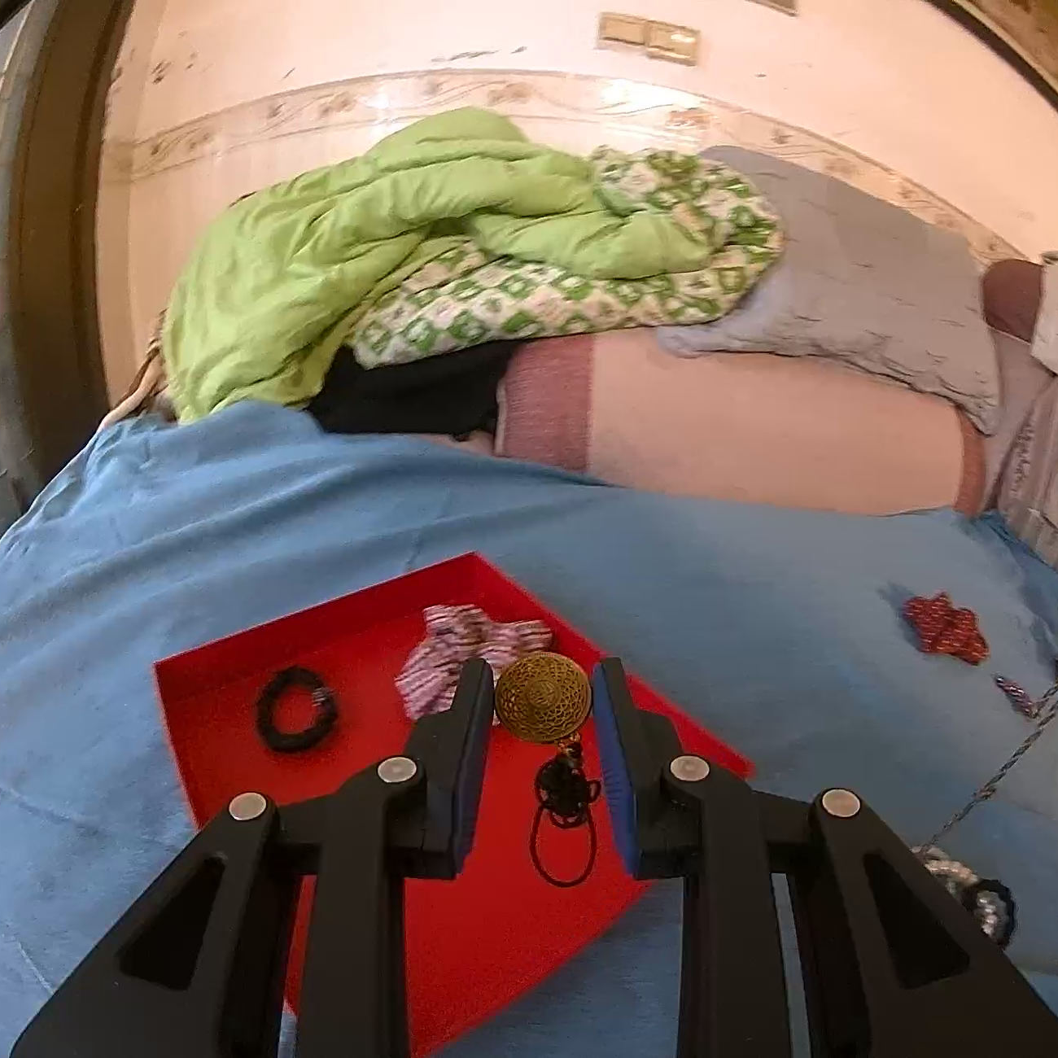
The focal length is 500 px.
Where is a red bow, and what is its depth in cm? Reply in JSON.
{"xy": [945, 625], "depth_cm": 34.6}
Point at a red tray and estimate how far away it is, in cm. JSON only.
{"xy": [467, 920], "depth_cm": 17.1}
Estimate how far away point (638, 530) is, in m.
0.487
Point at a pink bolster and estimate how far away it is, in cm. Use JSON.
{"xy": [752, 424], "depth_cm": 57.5}
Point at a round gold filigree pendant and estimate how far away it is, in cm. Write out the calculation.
Position in the image: (542, 698)
Edges: (543, 652), (543, 744)
Apparent size = 744 − 652 = 92 px
Real size ≈ 2.3 cm
Depth = focal length × real size ÷ apparent size = 500 × 2.3 ÷ 92 = 12.5 cm
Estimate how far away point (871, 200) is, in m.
0.546
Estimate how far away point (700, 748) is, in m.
0.242
